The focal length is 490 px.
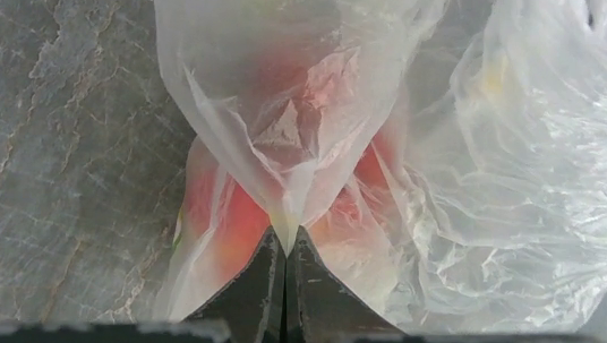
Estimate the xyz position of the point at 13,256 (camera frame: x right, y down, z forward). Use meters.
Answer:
(-0.144, 0.042, 0.239)

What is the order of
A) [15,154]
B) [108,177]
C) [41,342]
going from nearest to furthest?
[41,342], [15,154], [108,177]

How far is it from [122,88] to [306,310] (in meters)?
0.214

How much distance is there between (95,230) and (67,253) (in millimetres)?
18

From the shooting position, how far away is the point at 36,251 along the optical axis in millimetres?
244

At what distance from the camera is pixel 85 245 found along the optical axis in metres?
0.255

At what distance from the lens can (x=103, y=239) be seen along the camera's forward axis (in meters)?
0.259

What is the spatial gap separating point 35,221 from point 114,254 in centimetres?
4.3

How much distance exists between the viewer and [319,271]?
103 mm

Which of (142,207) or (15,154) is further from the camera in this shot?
(142,207)

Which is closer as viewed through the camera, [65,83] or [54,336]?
[54,336]

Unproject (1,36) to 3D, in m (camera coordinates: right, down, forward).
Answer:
(-0.146, -0.065, 0.233)

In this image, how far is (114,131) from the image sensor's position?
0.260 meters

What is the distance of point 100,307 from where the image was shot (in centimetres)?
26.0

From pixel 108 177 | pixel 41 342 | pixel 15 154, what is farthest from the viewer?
pixel 108 177

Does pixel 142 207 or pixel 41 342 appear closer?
pixel 41 342

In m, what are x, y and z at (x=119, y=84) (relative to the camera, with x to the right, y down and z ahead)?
(-0.098, -0.047, 0.260)

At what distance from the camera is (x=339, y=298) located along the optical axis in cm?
8.8

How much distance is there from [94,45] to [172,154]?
0.229 feet

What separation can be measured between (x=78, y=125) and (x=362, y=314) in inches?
8.53

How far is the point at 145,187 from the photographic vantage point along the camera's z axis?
268 mm

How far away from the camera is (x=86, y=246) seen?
25.5 cm

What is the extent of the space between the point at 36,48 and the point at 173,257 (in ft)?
0.427
